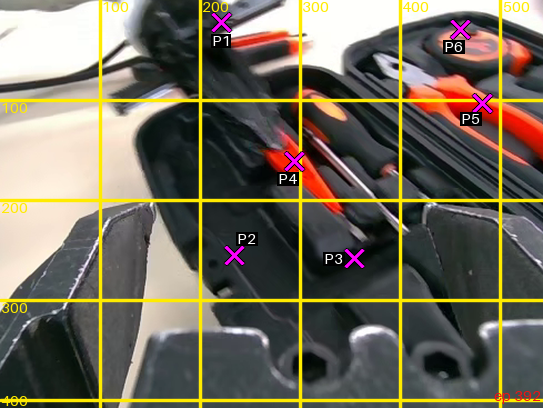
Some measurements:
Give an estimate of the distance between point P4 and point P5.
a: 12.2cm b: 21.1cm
a
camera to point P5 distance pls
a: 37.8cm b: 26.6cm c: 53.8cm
b
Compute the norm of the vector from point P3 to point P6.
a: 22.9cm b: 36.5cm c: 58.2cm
a
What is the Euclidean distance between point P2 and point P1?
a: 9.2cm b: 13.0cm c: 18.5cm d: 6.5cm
b
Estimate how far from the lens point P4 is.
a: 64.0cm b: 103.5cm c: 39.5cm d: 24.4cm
d
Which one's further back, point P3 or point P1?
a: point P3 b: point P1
b
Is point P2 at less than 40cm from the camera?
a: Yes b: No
a
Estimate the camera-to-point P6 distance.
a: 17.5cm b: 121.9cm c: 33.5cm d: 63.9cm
c
